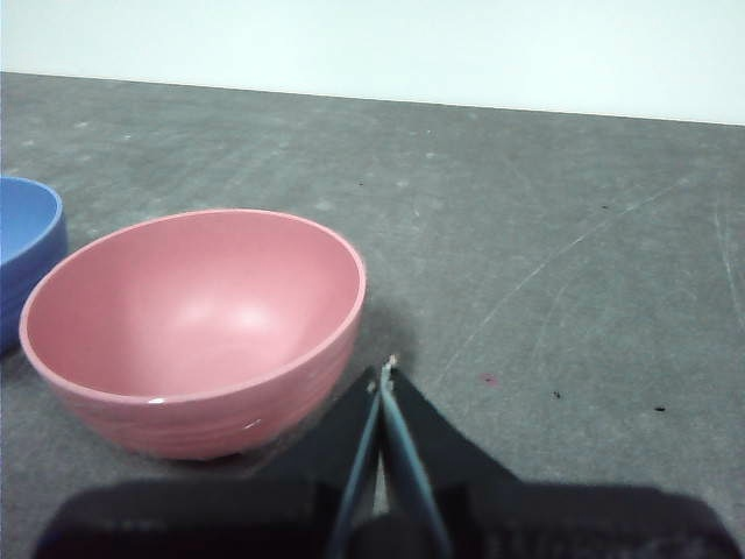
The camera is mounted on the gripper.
Question: If the robot turned its wrist camera as little as possible so that the red bowl seen at (194,331) just slipped out of view, would it turn left or right?
A. right B. left
Answer: A

Question: Would the red bowl seen at (194,331) survive a crop that discards the right half of the image?
A. no B. yes
Answer: B

